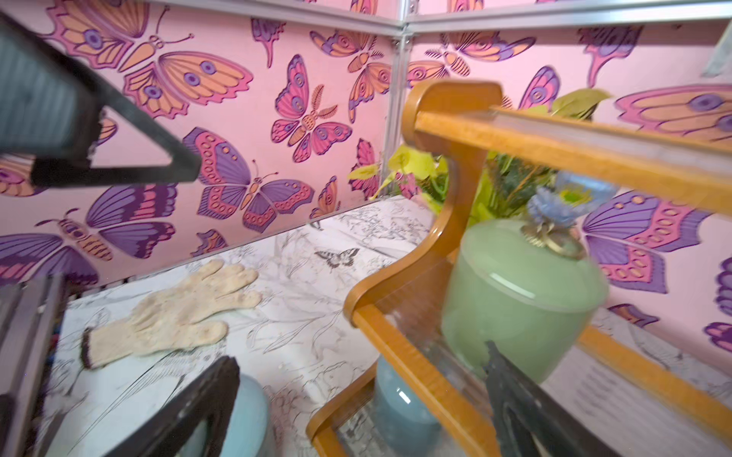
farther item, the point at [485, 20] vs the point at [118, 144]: The point at [485, 20]
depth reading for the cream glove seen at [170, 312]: 0.366 meters
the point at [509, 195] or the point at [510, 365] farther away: The point at [509, 195]
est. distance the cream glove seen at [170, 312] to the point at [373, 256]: 0.339 meters
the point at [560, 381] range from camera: 0.175 meters
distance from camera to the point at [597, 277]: 0.132 meters
